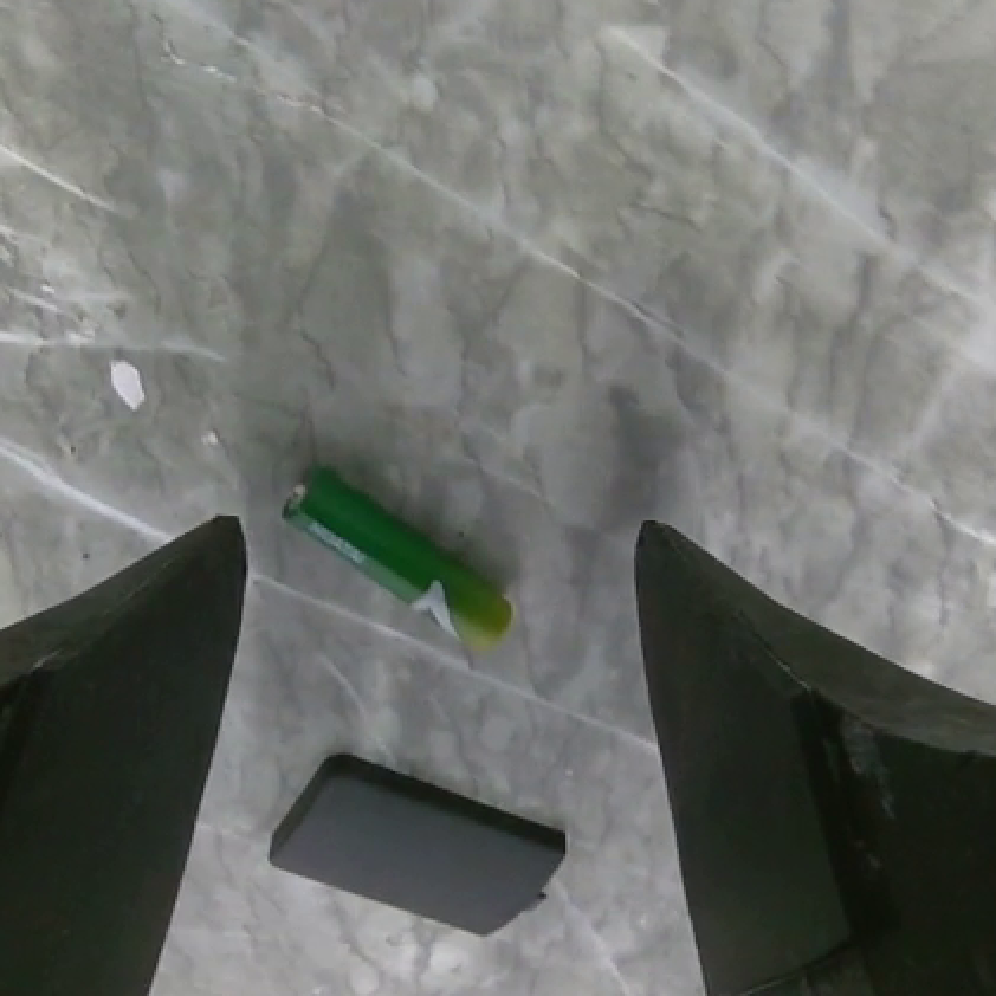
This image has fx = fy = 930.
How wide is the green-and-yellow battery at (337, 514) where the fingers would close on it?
It measures about 0.4 inches.
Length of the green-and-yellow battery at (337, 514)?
It measures roughly 1.7 inches.
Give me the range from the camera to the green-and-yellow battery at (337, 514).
5.9 inches from the camera.
